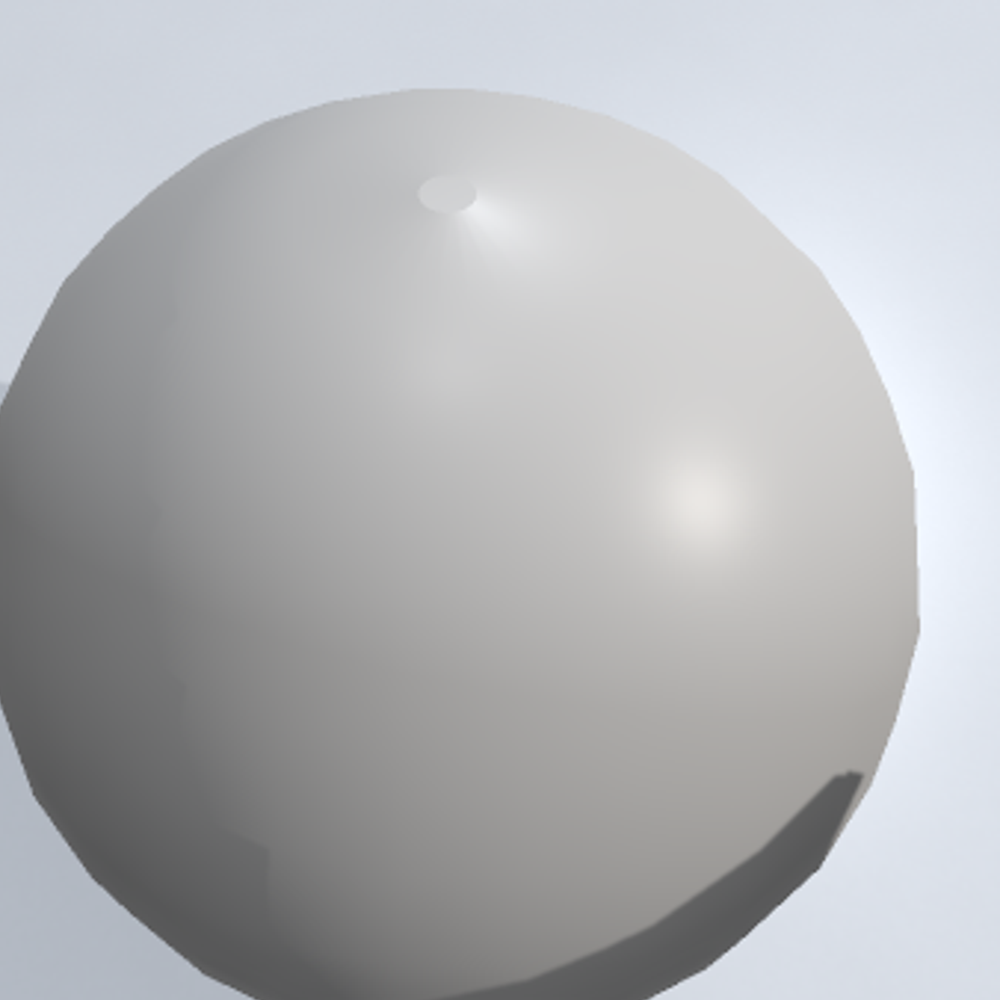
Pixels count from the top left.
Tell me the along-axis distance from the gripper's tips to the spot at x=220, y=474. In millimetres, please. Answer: 8
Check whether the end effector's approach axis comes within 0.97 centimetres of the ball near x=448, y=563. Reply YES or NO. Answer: NO
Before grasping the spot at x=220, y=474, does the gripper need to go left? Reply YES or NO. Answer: YES
